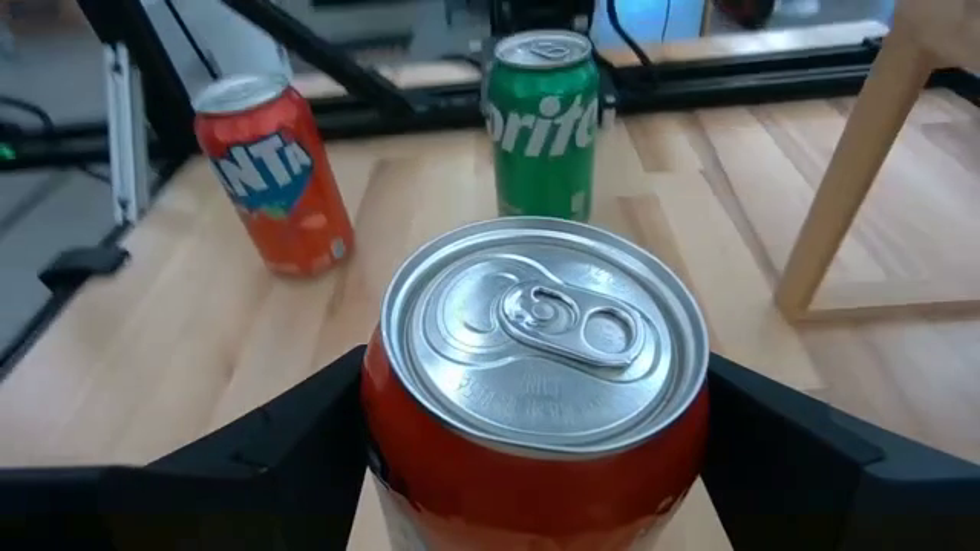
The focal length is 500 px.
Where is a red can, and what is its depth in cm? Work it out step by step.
Position in the image: (536, 395)
Opposite edges: (362, 384), (703, 384)
Apparent span = 703 - 362 = 341 px
Physical span ≈ 5.6 cm
Depth = focal length · physical span / apparent span = 500 · 5.6 / 341 = 8.2 cm
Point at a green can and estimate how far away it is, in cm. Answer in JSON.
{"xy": [542, 78], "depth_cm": 26.6}
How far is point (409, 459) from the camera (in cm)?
7.6
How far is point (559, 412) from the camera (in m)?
0.073
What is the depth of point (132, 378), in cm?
29.4
